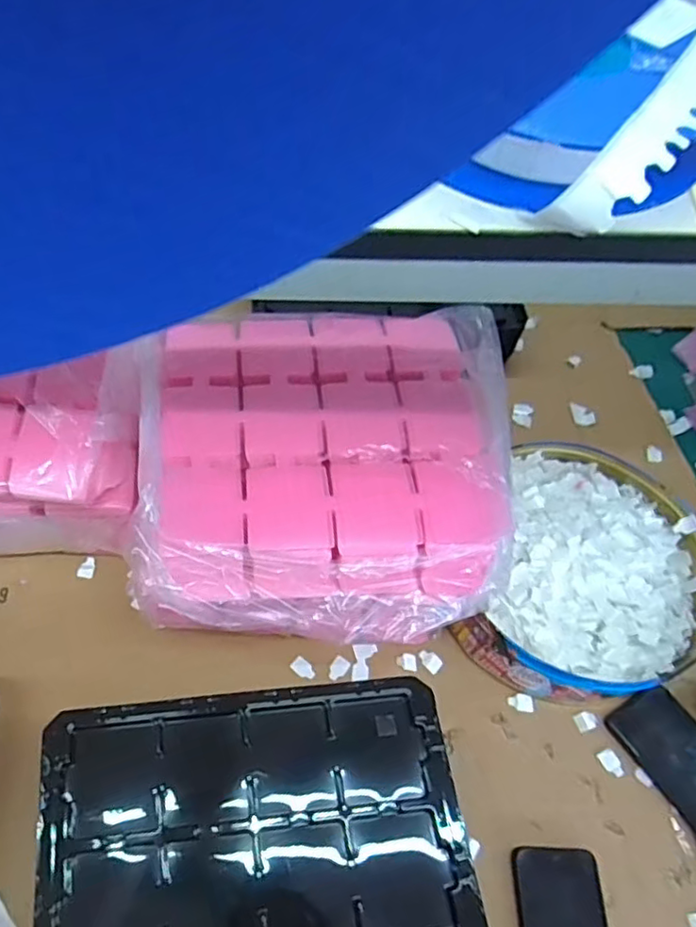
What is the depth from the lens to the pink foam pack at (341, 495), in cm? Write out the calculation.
Edge pixels: (137, 476), (508, 473)
Physical size across the view ≈ 37.6 cm
Apparent size = √((508 − 137)² + (476 − 473)²) = 371 px
Focal length ≈ 620 px
Distance from the camera = focal length × physical size ÷ apparent size = 620 × 37.6 ÷ 371 = 62.8 cm
